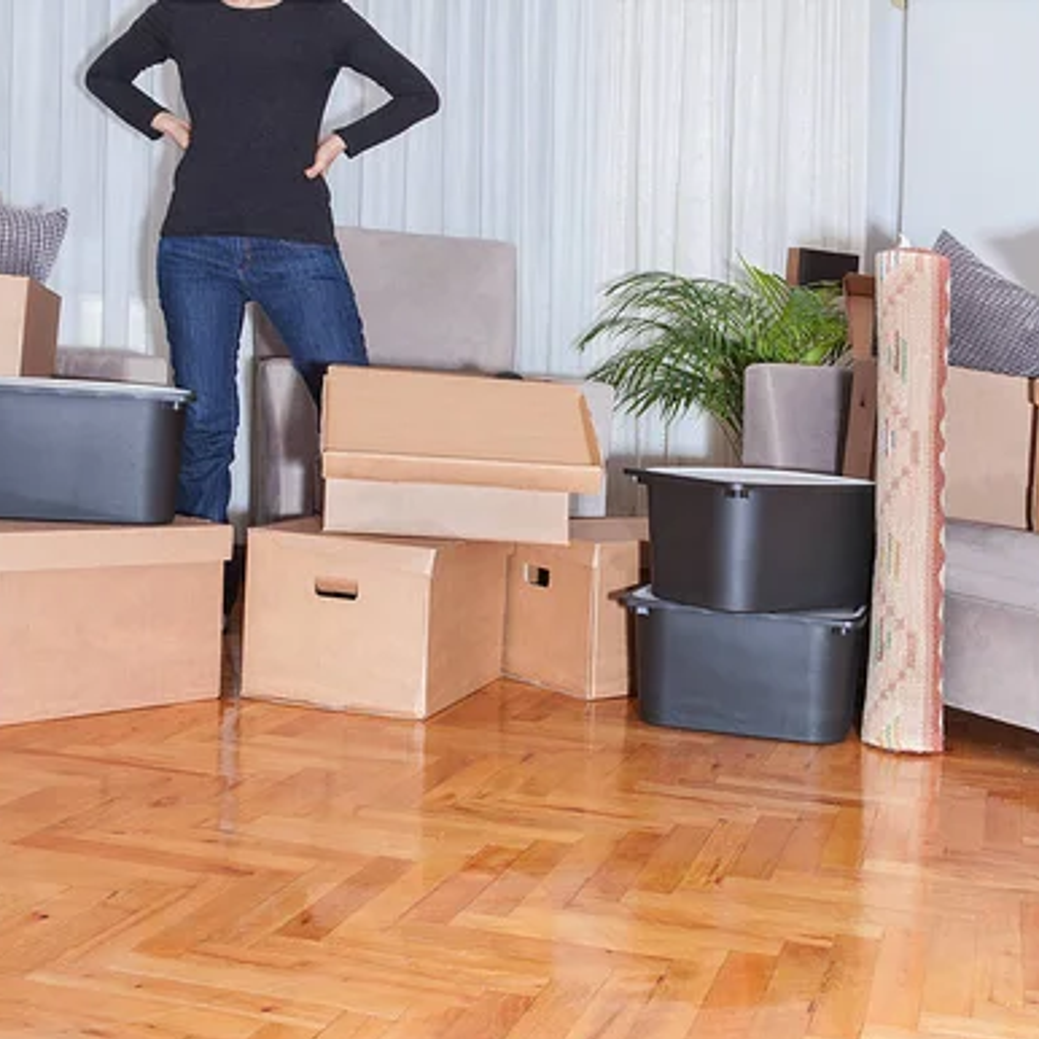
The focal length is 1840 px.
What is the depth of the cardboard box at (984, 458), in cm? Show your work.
Opposite edges: (991, 373), (984, 523)
Physical size ≈ 25.6 cm
Apparent size = √((991 − 984)² + (523 − 373)²) = 150 px
Distance from the camera = focal length × physical size / apparent size = 1840 × 25.6 / 150 = 314.0 cm
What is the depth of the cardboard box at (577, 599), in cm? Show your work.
Opposite edges: (577, 519), (577, 698)
Physical size ≈ 32.8 cm
Apparent size = 698 − 519 = 179 px
Distance from the camera = focal length × physical size / apparent size = 1840 × 32.8 / 179 = 337.2 cm
